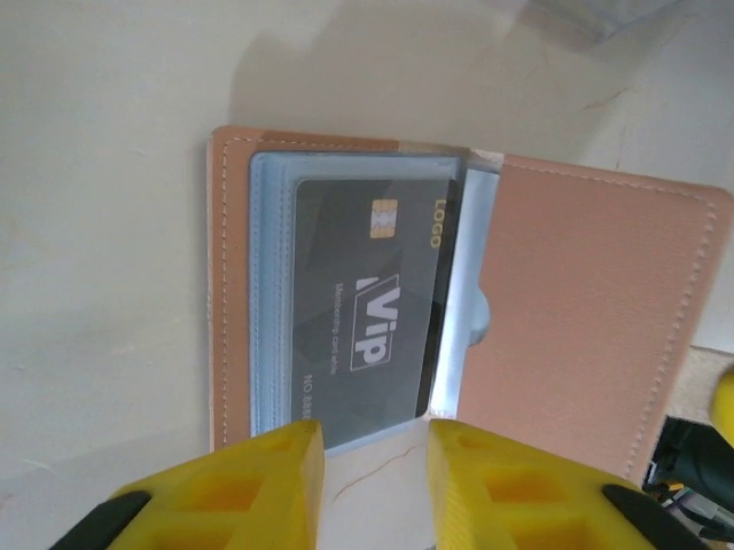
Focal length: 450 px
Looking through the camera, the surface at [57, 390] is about 10.6 cm away.
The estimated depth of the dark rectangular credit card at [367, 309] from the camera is 13.4 cm.
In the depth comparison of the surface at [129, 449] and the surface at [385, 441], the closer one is the surface at [129, 449].
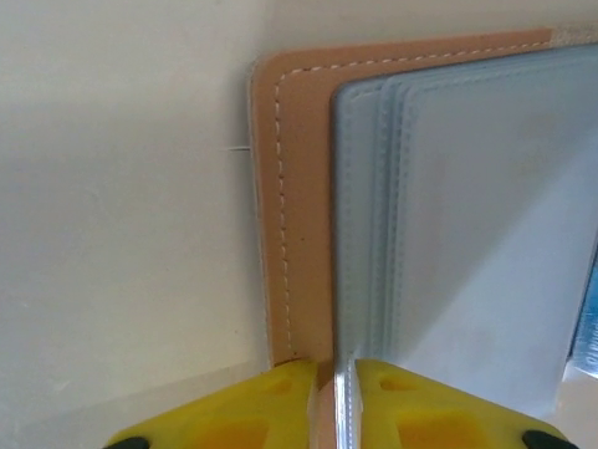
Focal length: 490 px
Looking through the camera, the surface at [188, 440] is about 6.8 cm away.
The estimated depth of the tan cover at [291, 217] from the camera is 7.6 cm.
